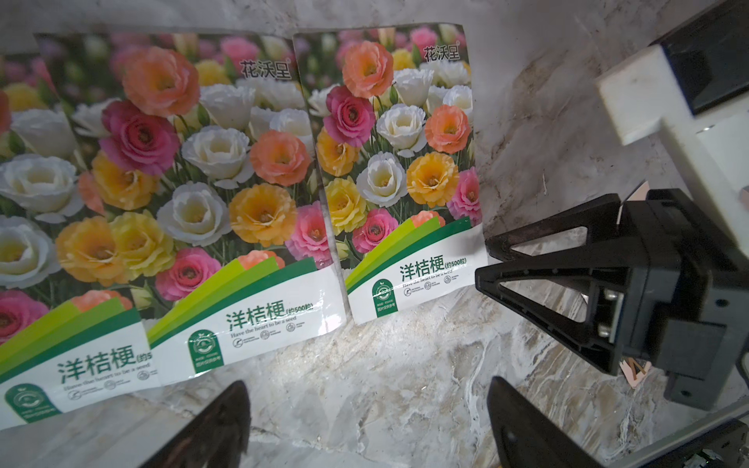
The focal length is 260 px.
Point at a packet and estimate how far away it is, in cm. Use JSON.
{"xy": [386, 83], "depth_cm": 17.0}
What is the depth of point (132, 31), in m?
0.134
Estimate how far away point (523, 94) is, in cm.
19.9
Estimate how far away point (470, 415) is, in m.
0.231
